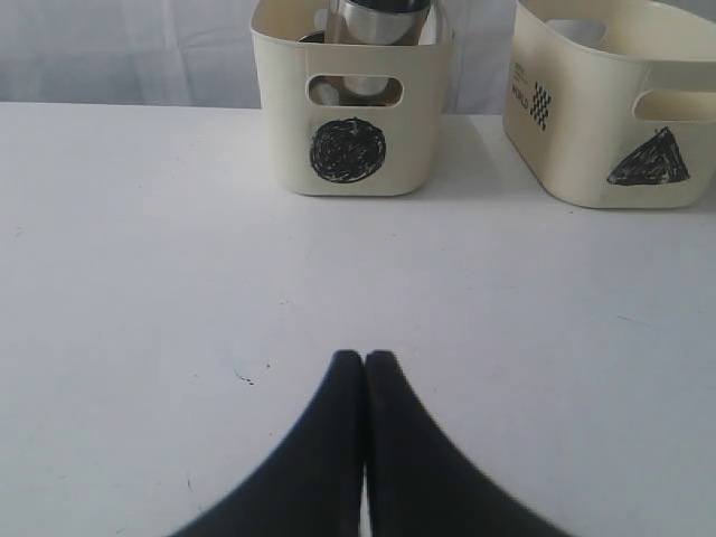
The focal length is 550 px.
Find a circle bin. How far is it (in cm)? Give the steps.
Position in the image: (349, 112)
Endpoints: (262, 97), (443, 97)
Size in pixels = 443 − 262 = 181 px
Actual size ≈ 15.4 cm
Depth = focal length × actual size ÷ size in pixels = 550 × 15.4 ÷ 181 = 46.8 cm
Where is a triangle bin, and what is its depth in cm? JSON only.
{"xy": [615, 112], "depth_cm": 44.7}
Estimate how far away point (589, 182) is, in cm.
49.3
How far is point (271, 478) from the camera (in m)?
0.071
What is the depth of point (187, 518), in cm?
26.2
